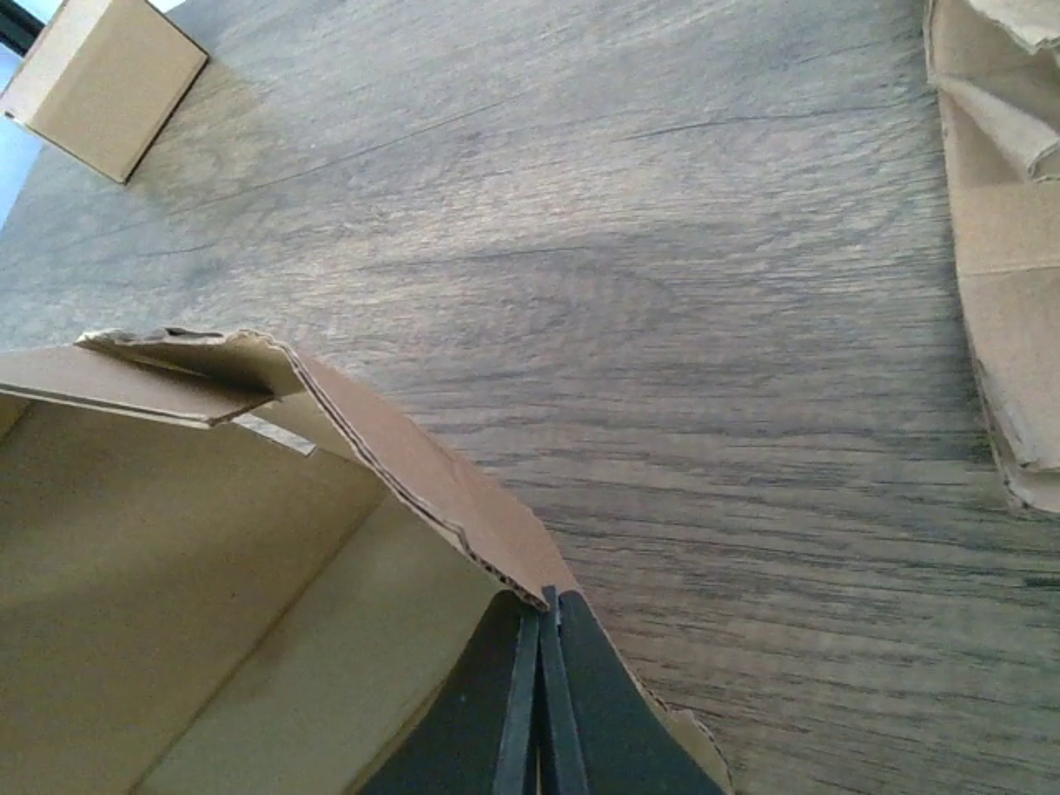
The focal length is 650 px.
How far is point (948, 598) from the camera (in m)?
0.14
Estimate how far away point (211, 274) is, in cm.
34.5
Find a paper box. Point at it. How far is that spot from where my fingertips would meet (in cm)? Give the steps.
Where the fingertips would meet: pixel (537, 630), depth ≈ 9.5 cm
Paper box: pixel (105, 75), depth ≈ 41.4 cm
Ahead = object depth - fingertip depth = 41.4 - 9.5 = 31.9 cm
Right of the fingertips ≈ -27.5 cm
Down from the fingertips ≈ -24.3 cm
Total distance = √(ahead² + right² + down²) = √(31.9² + (-27.5)² + (-24.3)²) = 48.6 cm
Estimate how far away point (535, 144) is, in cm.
25.5
